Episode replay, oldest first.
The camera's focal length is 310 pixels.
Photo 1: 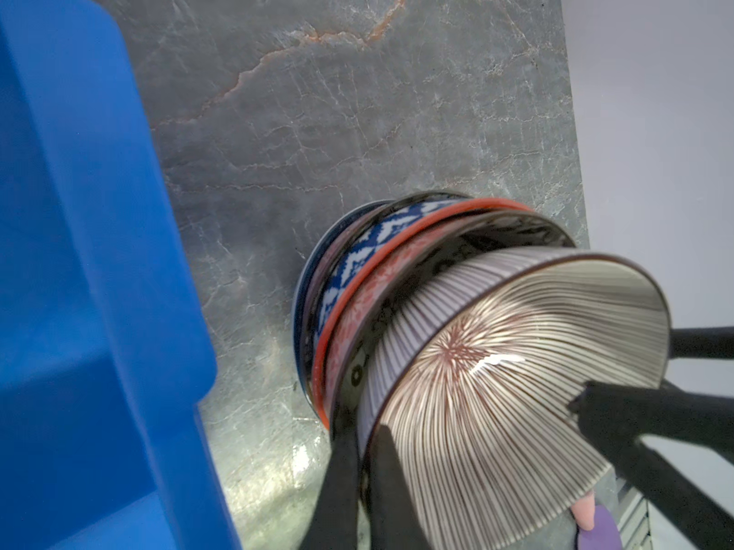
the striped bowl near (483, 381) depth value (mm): 144
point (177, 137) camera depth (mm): 155
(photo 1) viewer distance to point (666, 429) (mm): 82
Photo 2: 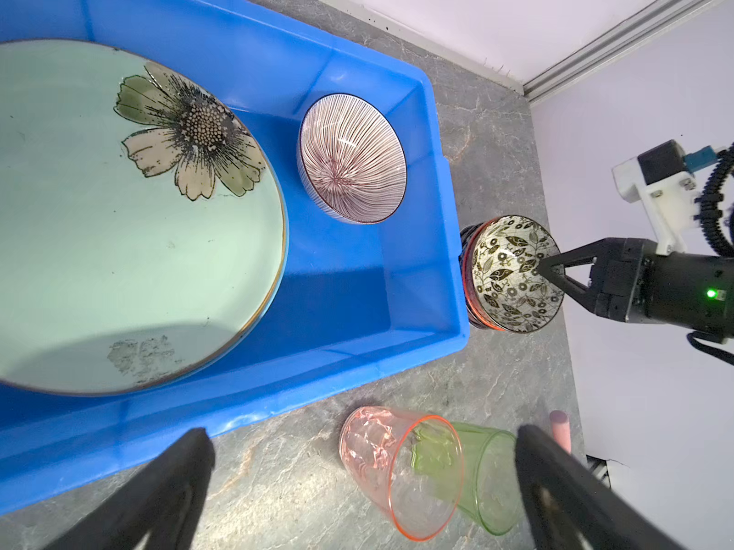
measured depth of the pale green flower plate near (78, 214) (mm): 181
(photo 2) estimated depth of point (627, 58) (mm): 541
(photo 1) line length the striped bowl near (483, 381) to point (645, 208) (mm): 334
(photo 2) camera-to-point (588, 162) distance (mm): 582
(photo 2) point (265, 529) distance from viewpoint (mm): 259
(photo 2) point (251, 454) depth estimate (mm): 259
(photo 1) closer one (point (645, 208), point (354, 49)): point (354, 49)
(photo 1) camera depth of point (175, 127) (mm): 154
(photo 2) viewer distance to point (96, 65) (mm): 187
